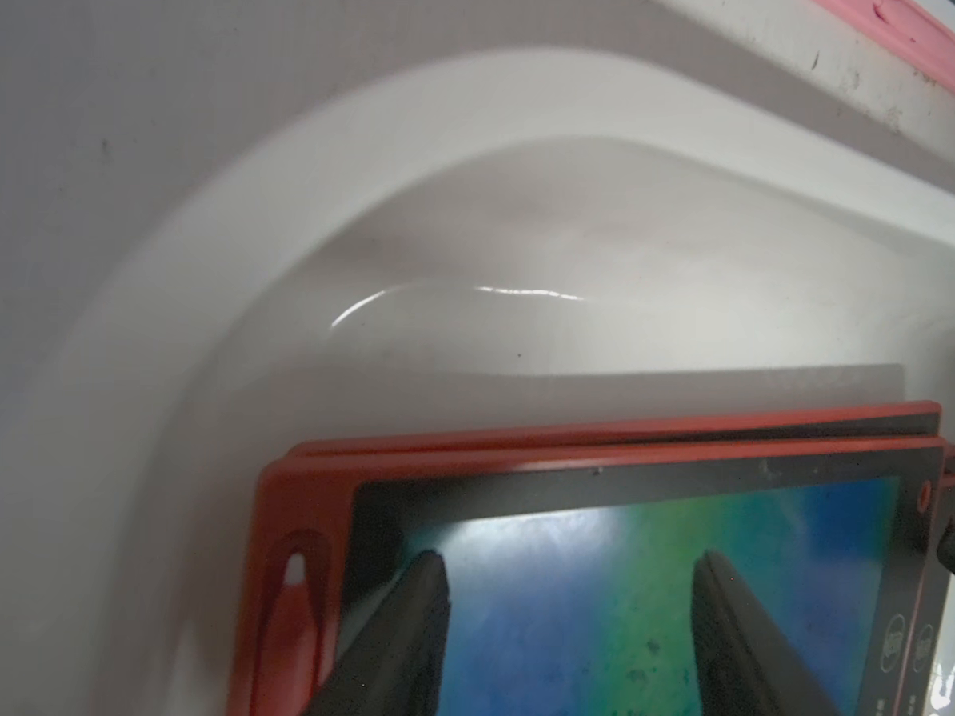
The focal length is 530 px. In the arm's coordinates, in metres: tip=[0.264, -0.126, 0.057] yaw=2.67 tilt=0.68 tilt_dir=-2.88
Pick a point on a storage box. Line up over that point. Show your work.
Storage box: pixel (480, 291)
Spot straight below the gripper: (489, 541)
Error right in the picture ≈ 0.006 m
Error up in the picture ≈ 0.047 m
Picture right, in the arm's axes = (cos(yaw), sin(yaw)) = (cos(2.67), sin(2.67)) = (-0.891, 0.454)
Picture up, in the arm's axes = (-sin(yaw), cos(yaw)) = (-0.454, -0.891)
Move = error right * picture right + error up * picture up = 0.006 * (-0.891, 0.454) + 0.047 * (-0.454, -0.891) = (-0.027, -0.039) m
Goal = tip + move = (0.264, -0.126) + (-0.027, -0.039) = (0.237, -0.165) m
Distance to move = sqrt((-0.027)^2 + (-0.039)^2) = 0.047 m
Lined up already (within 0.02 m)? 0.047 >= 0.02, so no
